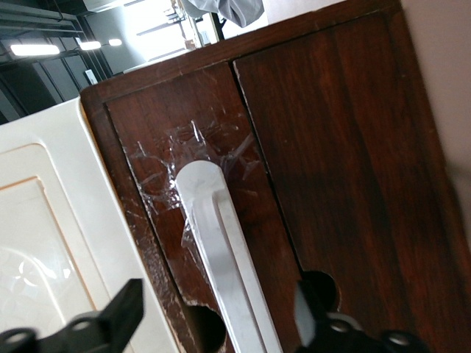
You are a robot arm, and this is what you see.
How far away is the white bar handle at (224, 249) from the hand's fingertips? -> 0.015 meters.
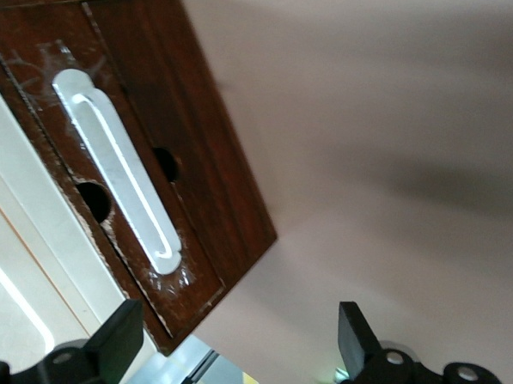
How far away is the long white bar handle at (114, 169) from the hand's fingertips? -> 0.192 meters.
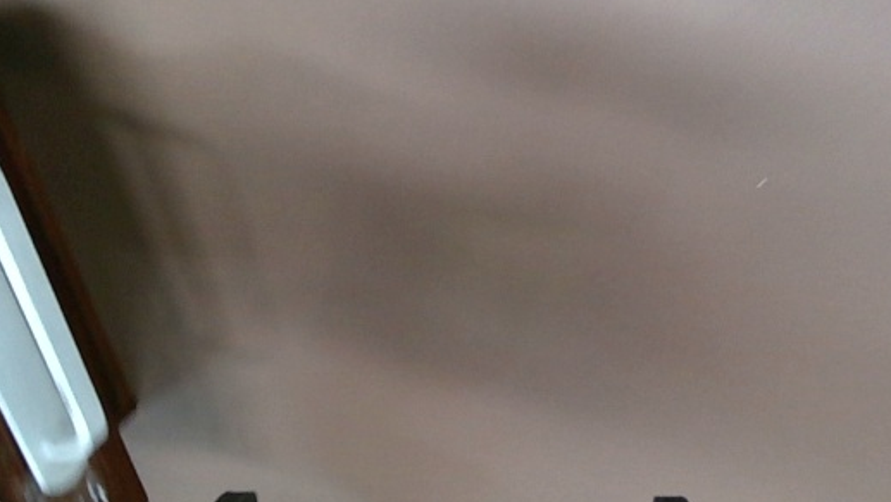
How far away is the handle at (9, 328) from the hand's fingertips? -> 0.301 meters.
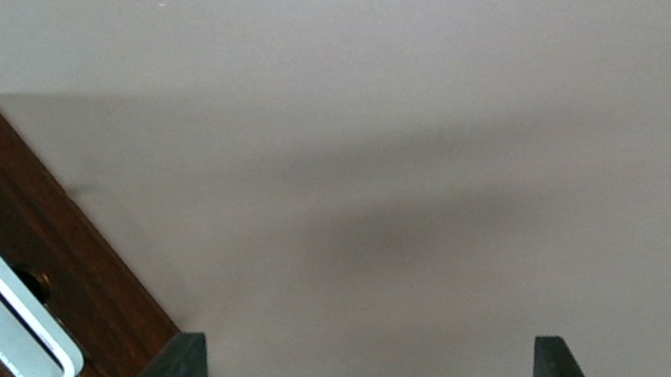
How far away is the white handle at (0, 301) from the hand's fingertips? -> 0.383 meters.
